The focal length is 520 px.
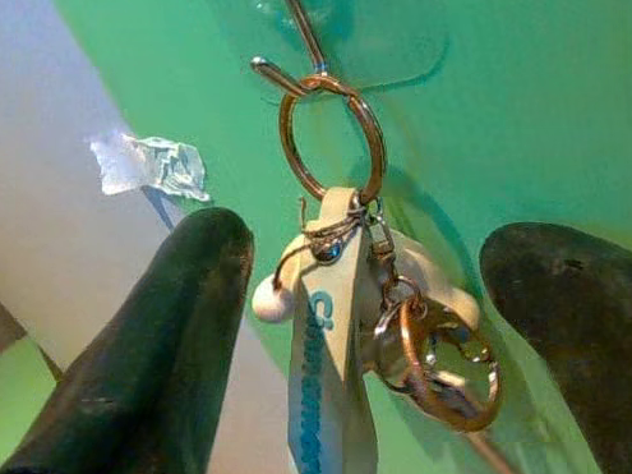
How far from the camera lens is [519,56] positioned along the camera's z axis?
78 mm

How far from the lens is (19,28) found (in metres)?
0.186

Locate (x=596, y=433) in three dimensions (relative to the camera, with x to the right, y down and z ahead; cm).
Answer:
(4.0, 2.8, 7.3)

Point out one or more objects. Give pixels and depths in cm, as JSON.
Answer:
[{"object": "keys", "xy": [361, 351], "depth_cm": 10.9}, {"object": "hook", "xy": [299, 19], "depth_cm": 9.8}]

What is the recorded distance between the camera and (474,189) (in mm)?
101

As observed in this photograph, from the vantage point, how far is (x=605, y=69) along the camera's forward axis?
0.234ft

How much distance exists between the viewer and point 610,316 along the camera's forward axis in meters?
0.069

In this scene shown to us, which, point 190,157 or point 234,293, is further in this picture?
point 190,157

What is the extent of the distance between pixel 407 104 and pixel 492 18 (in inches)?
0.96

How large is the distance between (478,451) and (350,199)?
0.300 feet

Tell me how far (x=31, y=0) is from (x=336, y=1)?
12.4 centimetres

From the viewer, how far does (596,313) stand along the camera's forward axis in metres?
0.072

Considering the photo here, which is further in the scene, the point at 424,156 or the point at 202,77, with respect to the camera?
the point at 202,77

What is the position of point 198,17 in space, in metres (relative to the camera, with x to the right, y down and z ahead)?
(-0.027, -0.050, 0.115)

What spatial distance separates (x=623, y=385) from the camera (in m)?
0.066

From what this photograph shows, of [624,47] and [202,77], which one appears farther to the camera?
[202,77]

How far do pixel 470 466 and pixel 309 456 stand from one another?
80mm

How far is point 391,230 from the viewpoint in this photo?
4.58 inches
